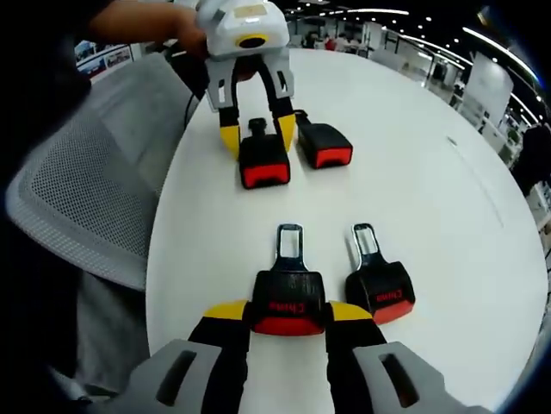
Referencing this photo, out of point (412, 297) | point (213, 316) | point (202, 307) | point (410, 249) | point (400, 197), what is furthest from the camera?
point (400, 197)

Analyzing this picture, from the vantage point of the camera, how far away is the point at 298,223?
0.571ft

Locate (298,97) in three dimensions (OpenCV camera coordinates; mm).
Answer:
(37, -253, 343)

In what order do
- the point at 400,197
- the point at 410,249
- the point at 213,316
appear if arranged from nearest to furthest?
the point at 213,316, the point at 410,249, the point at 400,197

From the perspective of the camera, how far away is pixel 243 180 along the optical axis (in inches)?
7.35

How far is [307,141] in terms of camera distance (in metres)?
0.205

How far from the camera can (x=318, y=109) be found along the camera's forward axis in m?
0.309

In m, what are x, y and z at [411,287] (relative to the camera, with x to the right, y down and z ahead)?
(0.101, 0.057, 0.106)

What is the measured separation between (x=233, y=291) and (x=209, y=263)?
0.035 metres

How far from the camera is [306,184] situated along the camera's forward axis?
201 millimetres

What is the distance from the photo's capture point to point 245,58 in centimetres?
15.6

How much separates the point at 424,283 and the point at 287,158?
0.196 metres

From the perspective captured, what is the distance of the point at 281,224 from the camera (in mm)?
165

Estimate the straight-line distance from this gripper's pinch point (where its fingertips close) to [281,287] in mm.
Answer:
18

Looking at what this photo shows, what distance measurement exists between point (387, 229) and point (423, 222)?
0.191 ft

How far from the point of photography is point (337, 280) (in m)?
0.143

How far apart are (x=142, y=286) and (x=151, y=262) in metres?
0.030

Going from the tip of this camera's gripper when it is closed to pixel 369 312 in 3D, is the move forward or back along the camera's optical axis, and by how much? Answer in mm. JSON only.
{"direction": "back", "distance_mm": 24}

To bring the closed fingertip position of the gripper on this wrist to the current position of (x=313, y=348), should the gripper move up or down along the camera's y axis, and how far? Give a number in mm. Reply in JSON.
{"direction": "down", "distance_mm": 44}

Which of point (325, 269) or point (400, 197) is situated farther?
point (400, 197)

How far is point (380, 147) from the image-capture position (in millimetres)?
243

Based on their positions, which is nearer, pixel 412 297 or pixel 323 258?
pixel 412 297

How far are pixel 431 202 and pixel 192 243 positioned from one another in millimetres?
296

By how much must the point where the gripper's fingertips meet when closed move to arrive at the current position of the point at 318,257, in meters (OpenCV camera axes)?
(0.028, -0.023, 0.030)

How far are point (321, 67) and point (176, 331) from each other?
2.830 ft

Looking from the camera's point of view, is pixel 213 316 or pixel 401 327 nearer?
pixel 213 316

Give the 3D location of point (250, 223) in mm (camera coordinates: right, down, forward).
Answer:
(-30, 10, 175)
